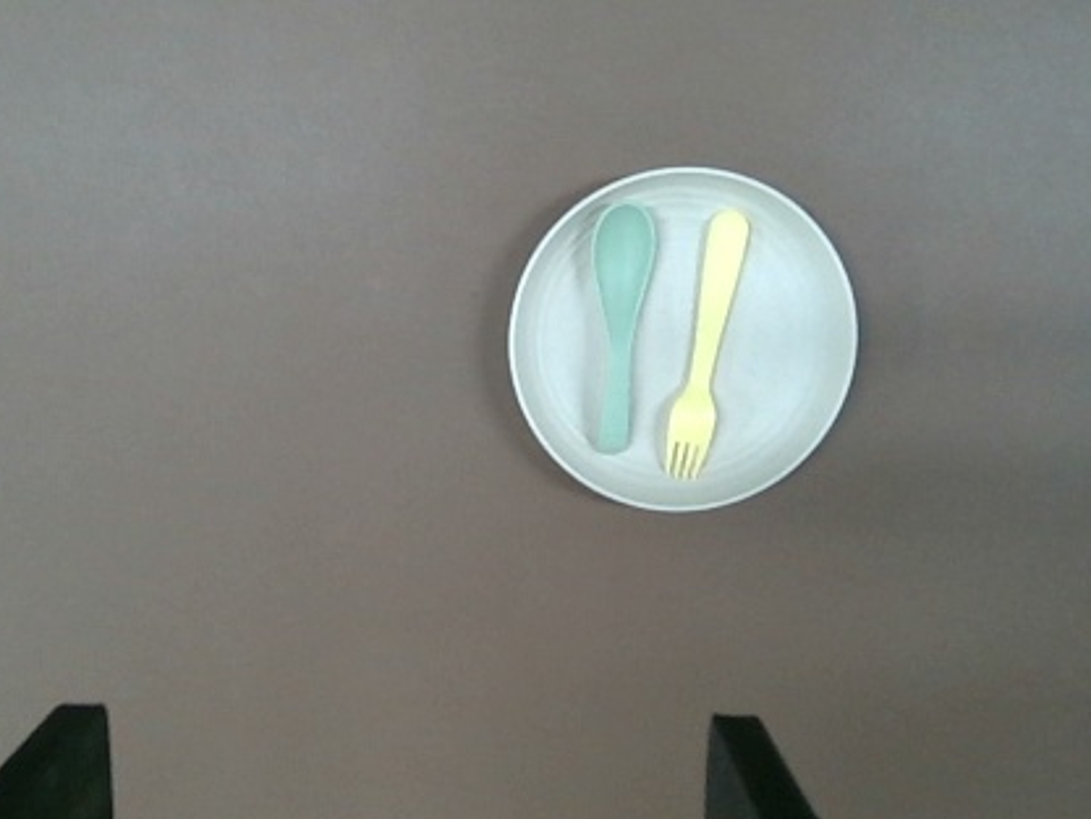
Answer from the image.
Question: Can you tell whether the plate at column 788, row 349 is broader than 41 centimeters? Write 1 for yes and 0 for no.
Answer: 0

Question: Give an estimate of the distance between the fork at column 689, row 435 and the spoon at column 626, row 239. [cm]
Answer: 12.2

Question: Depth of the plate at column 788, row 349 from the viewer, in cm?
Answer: 60.0

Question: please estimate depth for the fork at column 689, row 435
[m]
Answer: 0.605

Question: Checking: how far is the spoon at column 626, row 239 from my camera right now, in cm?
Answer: 58.7

